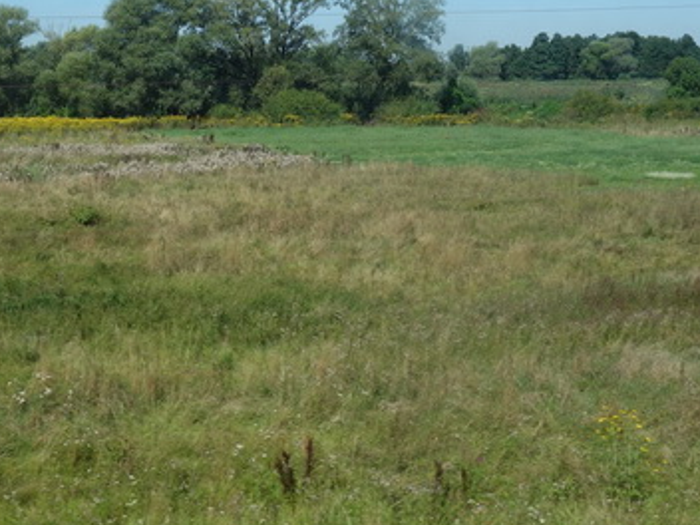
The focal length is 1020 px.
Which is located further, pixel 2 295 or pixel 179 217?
pixel 179 217

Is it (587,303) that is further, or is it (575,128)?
(575,128)

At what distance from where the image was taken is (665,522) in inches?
317

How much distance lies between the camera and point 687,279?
1649cm

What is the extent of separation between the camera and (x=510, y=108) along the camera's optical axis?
79941 mm

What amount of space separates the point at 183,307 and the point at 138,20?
64.9 m

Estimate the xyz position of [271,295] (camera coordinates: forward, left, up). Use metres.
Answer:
(14.90, 1.15, -0.46)

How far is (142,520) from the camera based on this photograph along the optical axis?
7593 millimetres

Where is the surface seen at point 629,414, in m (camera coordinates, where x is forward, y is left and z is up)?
(10.19, -2.56, -1.38)

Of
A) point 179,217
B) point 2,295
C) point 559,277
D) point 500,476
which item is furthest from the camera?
point 179,217

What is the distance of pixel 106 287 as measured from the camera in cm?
1535

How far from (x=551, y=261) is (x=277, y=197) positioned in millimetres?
9455

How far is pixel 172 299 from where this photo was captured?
1447cm

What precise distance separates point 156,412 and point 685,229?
15.0 m

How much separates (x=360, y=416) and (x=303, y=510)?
2252 mm

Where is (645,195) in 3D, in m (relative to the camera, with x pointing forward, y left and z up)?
(27.04, -7.36, 1.75)

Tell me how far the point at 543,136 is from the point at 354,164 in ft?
69.7

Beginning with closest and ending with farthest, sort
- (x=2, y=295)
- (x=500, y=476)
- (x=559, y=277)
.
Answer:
1. (x=500, y=476)
2. (x=2, y=295)
3. (x=559, y=277)

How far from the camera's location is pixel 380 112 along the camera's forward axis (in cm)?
7500

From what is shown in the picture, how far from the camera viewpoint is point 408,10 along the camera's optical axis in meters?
78.1

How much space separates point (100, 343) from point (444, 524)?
5.51m

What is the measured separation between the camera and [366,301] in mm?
14778

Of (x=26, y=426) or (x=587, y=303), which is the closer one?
(x=26, y=426)
